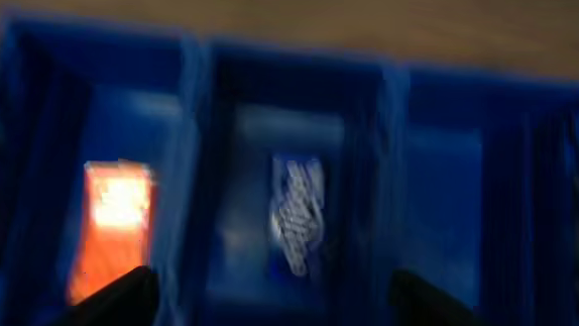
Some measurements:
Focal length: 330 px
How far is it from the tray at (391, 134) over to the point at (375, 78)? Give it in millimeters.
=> 33
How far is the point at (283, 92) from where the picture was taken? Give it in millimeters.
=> 211
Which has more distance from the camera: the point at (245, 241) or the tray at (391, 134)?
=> point at (245, 241)
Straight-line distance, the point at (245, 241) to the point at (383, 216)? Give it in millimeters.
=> 98
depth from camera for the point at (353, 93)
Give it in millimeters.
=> 200
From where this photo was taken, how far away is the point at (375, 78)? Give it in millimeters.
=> 182
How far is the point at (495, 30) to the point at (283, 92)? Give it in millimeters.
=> 192
